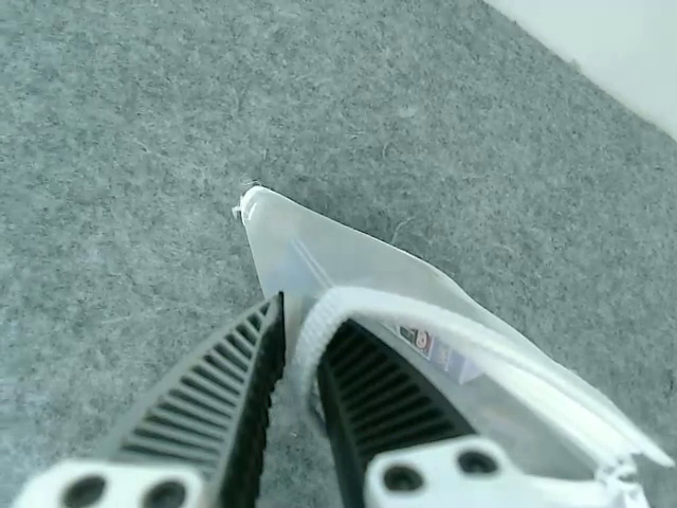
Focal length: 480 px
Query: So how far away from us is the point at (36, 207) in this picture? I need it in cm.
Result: 24.9 cm
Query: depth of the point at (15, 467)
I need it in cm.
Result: 22.7 cm
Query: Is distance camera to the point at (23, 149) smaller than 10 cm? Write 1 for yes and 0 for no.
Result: 0
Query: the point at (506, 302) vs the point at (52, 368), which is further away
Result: the point at (506, 302)
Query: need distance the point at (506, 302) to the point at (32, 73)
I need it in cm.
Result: 31.7 cm
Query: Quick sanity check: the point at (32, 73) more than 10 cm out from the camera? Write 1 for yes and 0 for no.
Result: 1
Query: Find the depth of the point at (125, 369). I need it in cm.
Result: 24.9 cm
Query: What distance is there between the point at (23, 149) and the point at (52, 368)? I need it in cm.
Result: 11.5 cm
